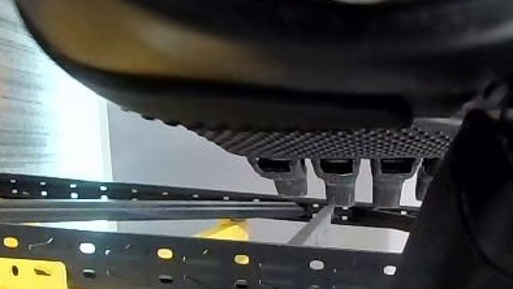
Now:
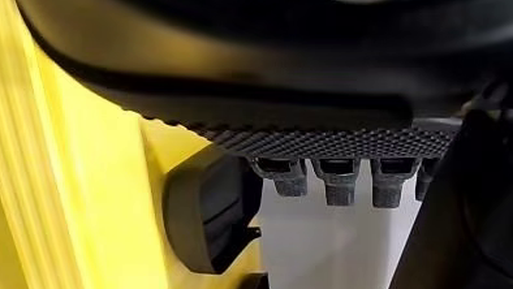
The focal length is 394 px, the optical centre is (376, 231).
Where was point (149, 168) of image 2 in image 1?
out of view
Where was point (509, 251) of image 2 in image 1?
on the gripper
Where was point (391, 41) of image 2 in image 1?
on the gripper
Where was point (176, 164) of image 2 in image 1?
out of view
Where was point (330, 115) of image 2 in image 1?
on the gripper
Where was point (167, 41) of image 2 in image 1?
on the gripper
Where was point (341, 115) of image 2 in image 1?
on the gripper
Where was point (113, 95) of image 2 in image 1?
on the gripper
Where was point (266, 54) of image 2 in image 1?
on the gripper
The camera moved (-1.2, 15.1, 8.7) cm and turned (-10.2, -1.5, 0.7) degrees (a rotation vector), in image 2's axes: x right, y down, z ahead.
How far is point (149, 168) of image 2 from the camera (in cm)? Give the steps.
In image 1: out of view, so can't triangulate
Depth: about 39.2 cm
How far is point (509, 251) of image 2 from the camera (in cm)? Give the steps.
In image 1: it moves with the camera, so can't triangulate
Depth: about 6.6 cm
